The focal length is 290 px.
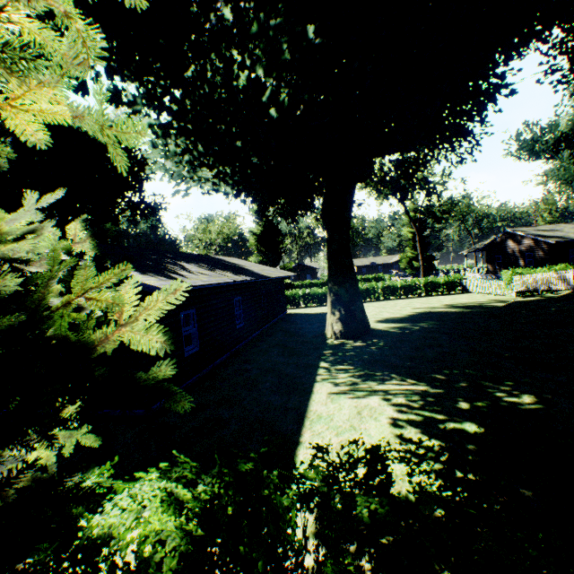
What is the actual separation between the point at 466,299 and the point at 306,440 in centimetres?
2492

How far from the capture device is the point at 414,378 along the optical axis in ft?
29.7

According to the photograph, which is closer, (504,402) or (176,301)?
(176,301)

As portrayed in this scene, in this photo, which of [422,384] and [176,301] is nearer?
[176,301]

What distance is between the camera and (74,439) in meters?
3.05

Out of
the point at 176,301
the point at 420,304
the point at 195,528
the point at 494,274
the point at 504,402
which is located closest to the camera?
the point at 176,301

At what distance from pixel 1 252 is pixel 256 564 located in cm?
343

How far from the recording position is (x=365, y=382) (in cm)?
913

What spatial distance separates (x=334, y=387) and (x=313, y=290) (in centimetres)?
2250

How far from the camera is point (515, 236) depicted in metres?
35.0

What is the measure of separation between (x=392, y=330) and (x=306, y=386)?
8588 mm

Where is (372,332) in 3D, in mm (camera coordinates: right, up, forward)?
(4789, -2532, 16047)

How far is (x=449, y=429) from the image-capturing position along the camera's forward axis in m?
6.19

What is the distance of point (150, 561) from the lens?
2078mm

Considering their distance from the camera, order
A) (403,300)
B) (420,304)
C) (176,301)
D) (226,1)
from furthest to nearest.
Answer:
(403,300), (420,304), (226,1), (176,301)

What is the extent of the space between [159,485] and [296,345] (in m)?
11.8

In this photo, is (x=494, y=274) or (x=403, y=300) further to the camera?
(x=494, y=274)

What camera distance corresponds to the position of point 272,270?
2428 centimetres

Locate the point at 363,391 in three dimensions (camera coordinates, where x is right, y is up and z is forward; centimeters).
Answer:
(227, -309, 848)

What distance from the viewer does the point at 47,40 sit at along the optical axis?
140cm

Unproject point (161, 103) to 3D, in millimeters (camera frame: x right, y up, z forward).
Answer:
(-3251, 4766, 7457)

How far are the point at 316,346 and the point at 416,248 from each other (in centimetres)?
4914

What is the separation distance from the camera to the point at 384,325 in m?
17.7
